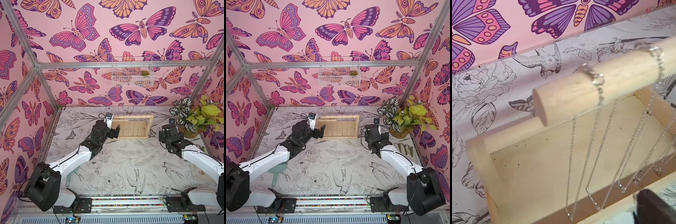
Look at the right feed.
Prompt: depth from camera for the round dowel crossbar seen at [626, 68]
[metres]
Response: 0.105 metres

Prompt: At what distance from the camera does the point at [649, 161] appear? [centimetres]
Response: 34.4 centimetres

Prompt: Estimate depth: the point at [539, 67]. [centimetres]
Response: 45.4 centimetres

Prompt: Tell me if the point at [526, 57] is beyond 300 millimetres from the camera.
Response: Yes

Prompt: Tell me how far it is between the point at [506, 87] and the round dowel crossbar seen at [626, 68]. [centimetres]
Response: 34.6 centimetres

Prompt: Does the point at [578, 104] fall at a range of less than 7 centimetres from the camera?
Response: No

